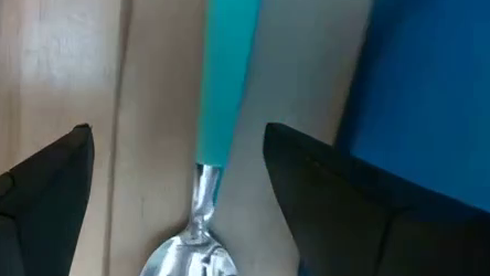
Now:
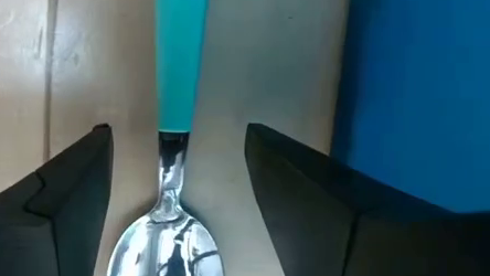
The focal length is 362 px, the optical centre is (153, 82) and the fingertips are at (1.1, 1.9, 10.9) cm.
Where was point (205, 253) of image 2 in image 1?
out of view
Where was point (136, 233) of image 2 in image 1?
[167, 254]
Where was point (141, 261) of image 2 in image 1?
out of view
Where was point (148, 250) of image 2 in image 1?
[177, 271]
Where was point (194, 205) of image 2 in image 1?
[221, 232]
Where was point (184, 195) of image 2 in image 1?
[213, 222]
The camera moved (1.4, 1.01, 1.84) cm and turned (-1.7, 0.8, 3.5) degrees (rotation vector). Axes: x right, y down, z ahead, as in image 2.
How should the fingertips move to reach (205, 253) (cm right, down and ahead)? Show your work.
In image 1: out of view, so can't triangulate
Depth by eye ~ 11.0 cm
Right of the camera = (x - centre x) * depth / focal length = (205 - 153) * 11.0 / 362 = 1.6 cm
Down from the camera = (y - centre y) * depth / focal length = (253 - 82) * 11.0 / 362 = 5.2 cm
Offset = (right, down, depth) - fingertips = (1.6, 5.2, 11.0) - (1.1, 1.9, 10.9) = (0.5, 3.3, 0.1) cm
Is that point where the fingertips would close? no
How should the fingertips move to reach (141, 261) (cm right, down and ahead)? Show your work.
In image 1: out of view, so can't triangulate
Depth by eye ~ 10.7 cm
Right of the camera = (x - centre x) * depth / focal length = (141 - 153) * 10.7 / 362 = -0.4 cm
Down from the camera = (y - centre y) * depth / focal length = (261 - 82) * 10.7 / 362 = 5.3 cm
Offset = (right, down, depth) - fingertips = (-0.4, 5.3, 10.7) - (1.1, 1.9, 10.9) = (-1.5, 3.4, -0.2) cm
Is that point where the fingertips would close? no
